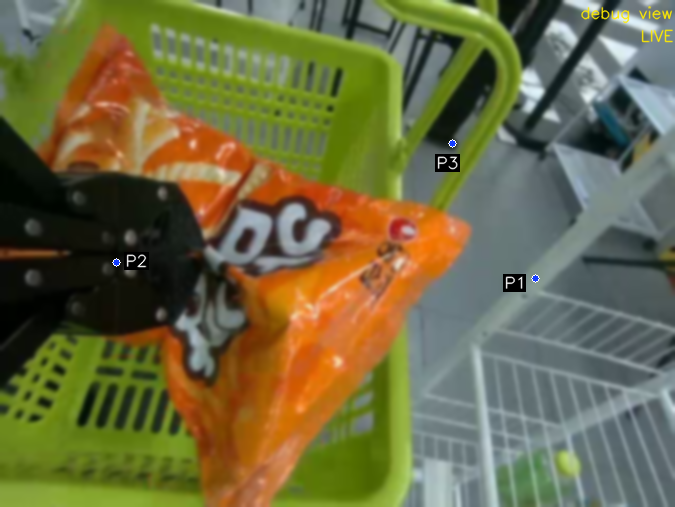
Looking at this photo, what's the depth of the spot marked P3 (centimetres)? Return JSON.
{"result_cm": 207.1}
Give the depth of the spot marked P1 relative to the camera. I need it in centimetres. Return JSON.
{"result_cm": 39.8}
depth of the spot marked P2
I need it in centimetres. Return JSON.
{"result_cm": 12.4}
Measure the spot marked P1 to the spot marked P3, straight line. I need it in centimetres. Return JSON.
{"result_cm": 180.3}
